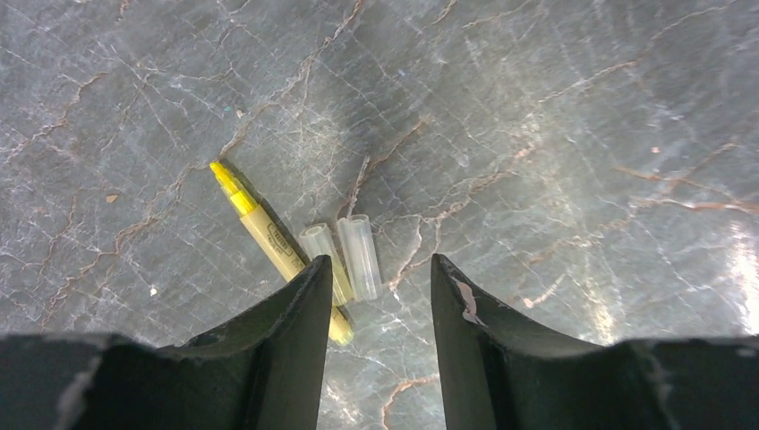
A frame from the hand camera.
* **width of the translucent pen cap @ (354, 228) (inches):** 0.5
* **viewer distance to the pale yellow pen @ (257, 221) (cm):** 16.9
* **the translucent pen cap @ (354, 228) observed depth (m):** 0.172
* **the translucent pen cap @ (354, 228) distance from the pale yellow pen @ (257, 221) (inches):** 1.7
